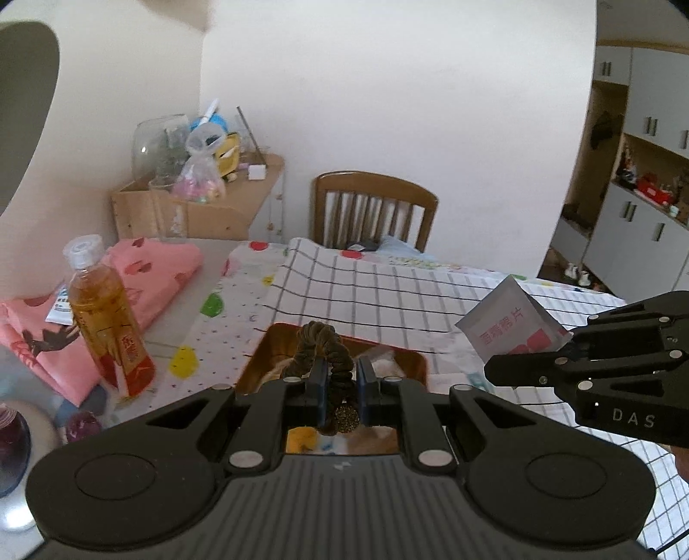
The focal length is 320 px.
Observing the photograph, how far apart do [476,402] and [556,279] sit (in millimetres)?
2850

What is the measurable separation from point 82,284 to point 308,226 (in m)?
1.093

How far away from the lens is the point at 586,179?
2.330m

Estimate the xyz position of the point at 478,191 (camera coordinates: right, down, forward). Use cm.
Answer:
(56.7, -39.6, 121.4)

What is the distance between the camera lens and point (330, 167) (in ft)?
3.815

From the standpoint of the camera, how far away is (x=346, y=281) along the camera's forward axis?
559mm

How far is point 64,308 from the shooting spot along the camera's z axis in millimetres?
383

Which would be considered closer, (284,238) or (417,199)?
(417,199)

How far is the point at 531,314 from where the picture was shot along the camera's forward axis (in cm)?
14.9

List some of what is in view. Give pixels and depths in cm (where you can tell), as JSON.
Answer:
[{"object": "brown box", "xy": [254, 366], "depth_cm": 31.6}, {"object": "wooden chair", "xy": [370, 207], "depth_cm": 119.6}, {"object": "tea bottle", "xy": [106, 319], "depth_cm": 25.1}, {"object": "dark brown scrunchie", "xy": [324, 345]}, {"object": "cluttered cabinet", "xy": [194, 203], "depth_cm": 61.5}]

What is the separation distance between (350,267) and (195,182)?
1.318ft

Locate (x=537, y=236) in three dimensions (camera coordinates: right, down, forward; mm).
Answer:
(931, -240, 1326)

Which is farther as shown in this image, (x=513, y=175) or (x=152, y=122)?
(x=513, y=175)

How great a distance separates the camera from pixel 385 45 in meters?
0.905

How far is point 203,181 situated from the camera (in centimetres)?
67.0

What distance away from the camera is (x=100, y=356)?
26.2 cm

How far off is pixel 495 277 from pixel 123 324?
662 millimetres
